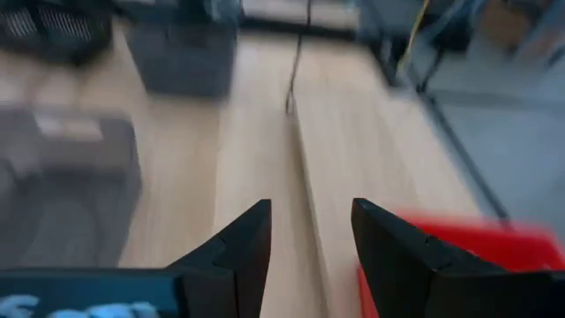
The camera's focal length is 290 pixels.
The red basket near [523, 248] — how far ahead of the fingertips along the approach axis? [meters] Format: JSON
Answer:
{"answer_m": 0.094}
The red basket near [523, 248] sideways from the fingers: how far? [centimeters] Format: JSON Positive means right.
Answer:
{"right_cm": 18.2}
